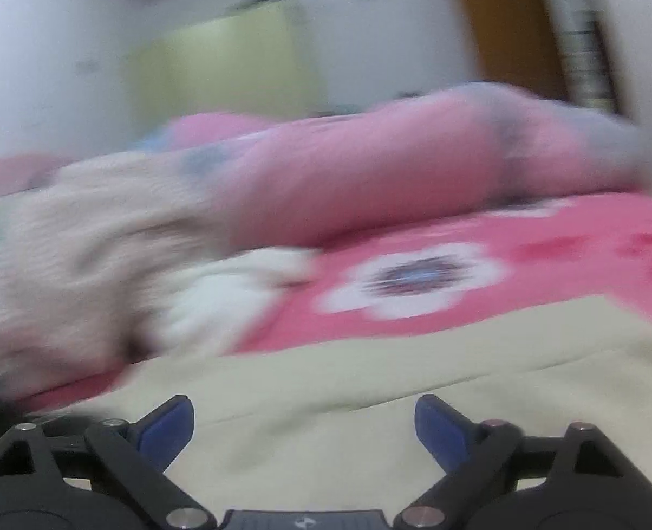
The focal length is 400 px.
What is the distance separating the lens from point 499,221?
0.71 m

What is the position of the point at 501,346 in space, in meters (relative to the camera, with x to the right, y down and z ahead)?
(0.120, 0.053, 0.253)

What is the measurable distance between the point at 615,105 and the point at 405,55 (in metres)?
1.30

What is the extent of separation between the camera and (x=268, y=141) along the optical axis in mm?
746

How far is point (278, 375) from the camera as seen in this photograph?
291mm

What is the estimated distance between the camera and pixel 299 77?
2117 millimetres

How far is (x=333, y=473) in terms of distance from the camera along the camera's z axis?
199 mm

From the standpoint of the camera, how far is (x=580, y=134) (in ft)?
2.61

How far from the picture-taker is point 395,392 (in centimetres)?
24.0

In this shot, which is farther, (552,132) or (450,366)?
(552,132)

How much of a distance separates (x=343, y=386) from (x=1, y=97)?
1858mm

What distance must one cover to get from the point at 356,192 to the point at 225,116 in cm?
55.9

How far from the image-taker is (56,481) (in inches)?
2.13

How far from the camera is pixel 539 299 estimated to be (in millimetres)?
402

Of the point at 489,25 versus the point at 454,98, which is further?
the point at 489,25

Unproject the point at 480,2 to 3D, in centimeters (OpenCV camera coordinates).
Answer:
(92.1, -157.5, 191.2)

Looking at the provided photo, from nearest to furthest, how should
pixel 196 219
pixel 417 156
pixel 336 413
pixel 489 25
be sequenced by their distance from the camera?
pixel 336 413, pixel 196 219, pixel 417 156, pixel 489 25

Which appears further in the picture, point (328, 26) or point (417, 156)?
point (328, 26)

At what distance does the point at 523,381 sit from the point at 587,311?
107 millimetres

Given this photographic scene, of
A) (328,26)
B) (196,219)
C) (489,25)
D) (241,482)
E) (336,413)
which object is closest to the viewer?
(241,482)

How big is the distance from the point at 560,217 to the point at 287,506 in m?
0.71

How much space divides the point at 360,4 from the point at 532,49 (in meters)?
1.12

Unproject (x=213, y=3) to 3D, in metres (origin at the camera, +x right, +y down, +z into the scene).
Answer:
(-0.743, -1.834, 2.302)
